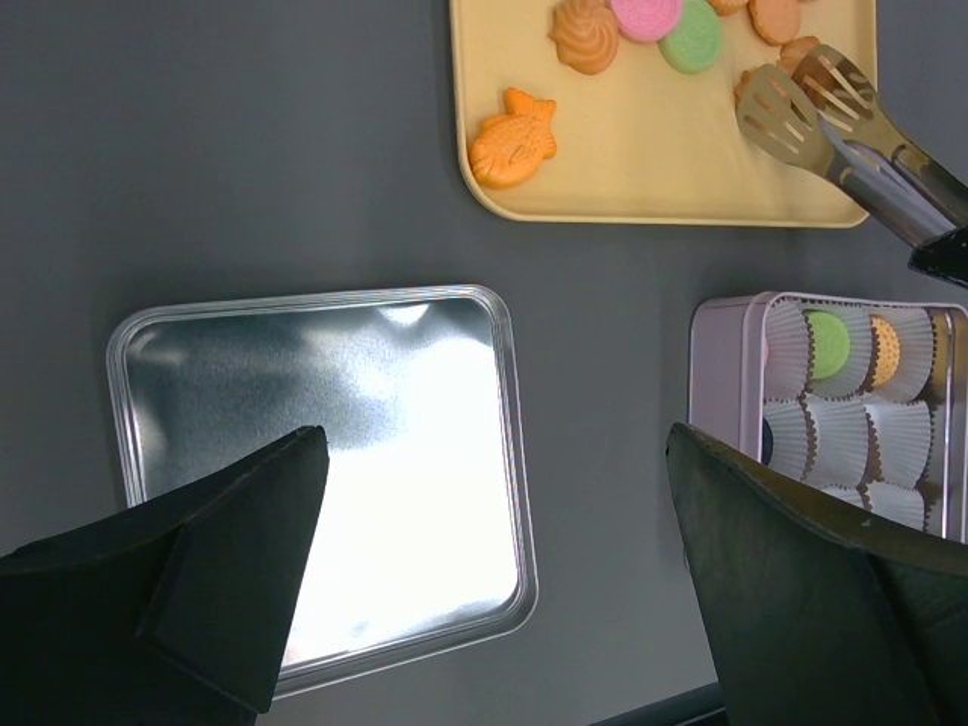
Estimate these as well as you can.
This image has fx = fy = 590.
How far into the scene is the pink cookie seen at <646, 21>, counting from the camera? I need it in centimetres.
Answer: 33.3
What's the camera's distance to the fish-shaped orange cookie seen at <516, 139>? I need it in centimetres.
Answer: 30.0
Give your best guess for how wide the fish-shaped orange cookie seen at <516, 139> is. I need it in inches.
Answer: 1.5
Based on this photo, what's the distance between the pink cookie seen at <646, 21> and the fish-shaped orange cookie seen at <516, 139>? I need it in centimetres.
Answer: 11.6
